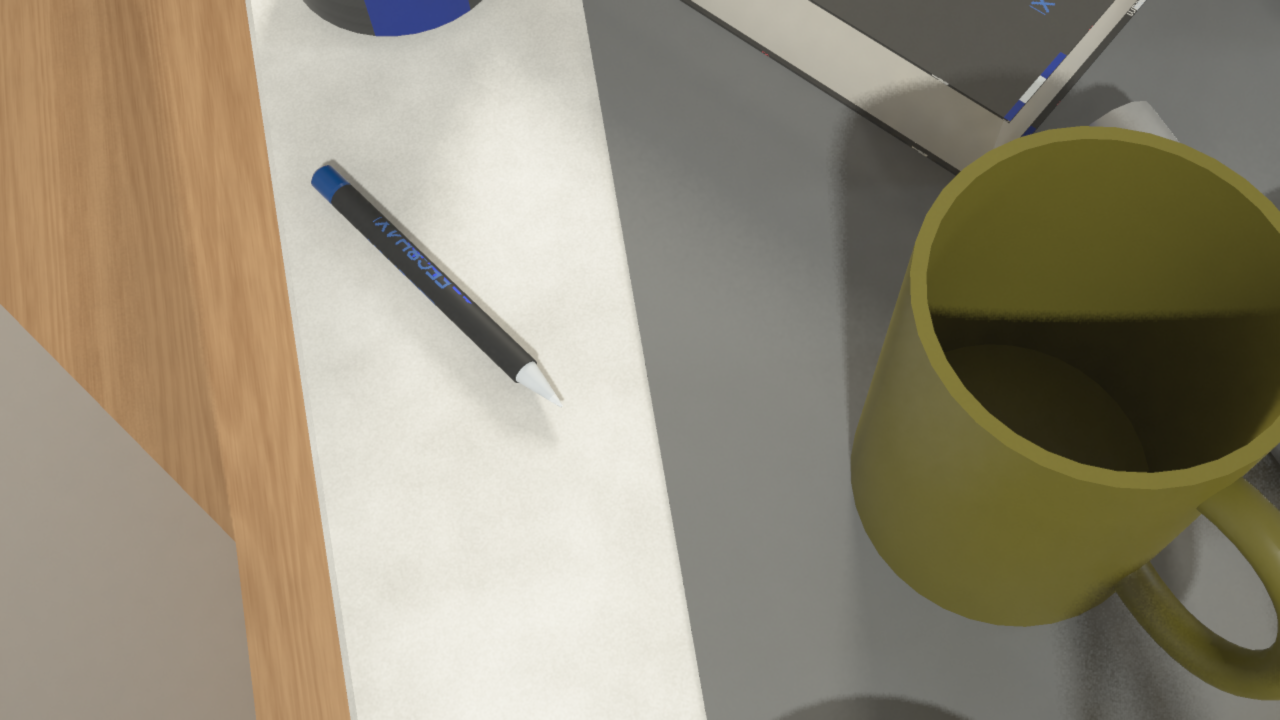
**Question:** In this picture, how far from the camera is the pen at (432, 282)?
**Answer:** About 35.1 centimeters.

**Question:** How far is the mug at (1090, 363) from me, looking through this camera?
**Answer:** About 33.1 centimeters.

**Question:** Give me the direct distance from the mug at (1090, 363) to the spot at pixel (1123, 260).
**Answer:** About 4.6 centimeters.

**Question:** i need the depth for the spot at pixel (1123, 260)
**Answer:** About 29.2 centimeters.

**Question:** Does the spot at pixel (615, 619) sit beyond the 50 centimeters mark from the camera?
**Answer:** No.

**Question:** Of the spot at pixel (1117, 24) and the spot at pixel (245, 473), which has the smaller depth?
**Answer:** The spot at pixel (1117, 24).

**Question:** Give the depth of the spot at pixel (1089, 317) relative to the camera.
**Answer:** About 31.6 centimeters.

**Question:** closest to cam between the spot at pixel (1041, 524) and the spot at pixel (1001, 54)?
**Answer:** The spot at pixel (1041, 524).

